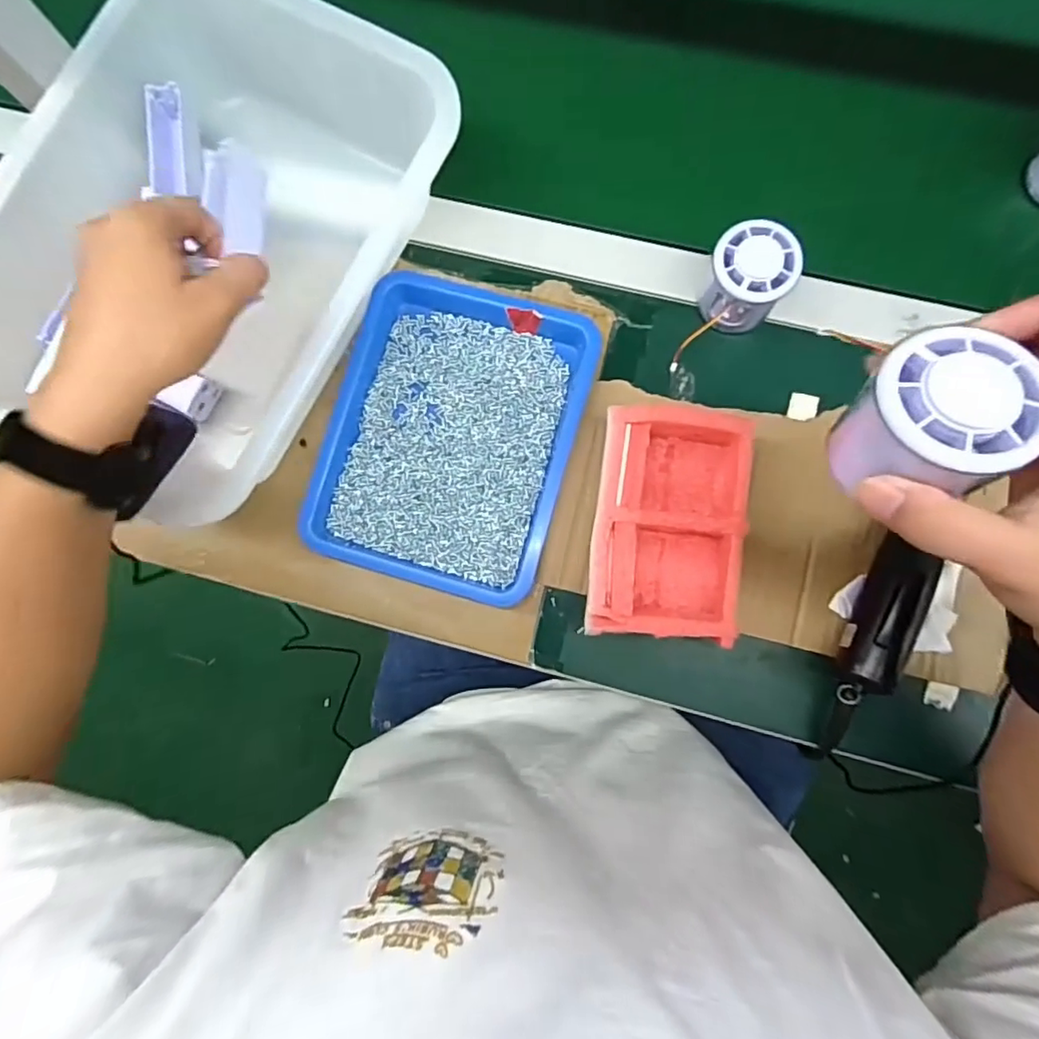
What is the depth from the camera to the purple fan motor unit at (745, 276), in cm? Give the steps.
Edges: (748, 220), (748, 332)
Actual size parallel to the image plane ≈ 8.1 cm
Apparent size = 332 − 220 = 112 px
Focal length ≈ 580 px
Depth = focal length × actual size / apparent size = 580 × 8.1 / 112 = 41.9 cm
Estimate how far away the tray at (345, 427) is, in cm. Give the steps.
Edges: (496, 290), (405, 580)
Actual size parallel to the image plane ≈ 22.7 cm
Apparent size = √((496 − 405)² + (580 − 290)²) = 304 px
Depth = focal length × actual size / apparent size = 580 × 22.7 / 304 = 43.3 cm
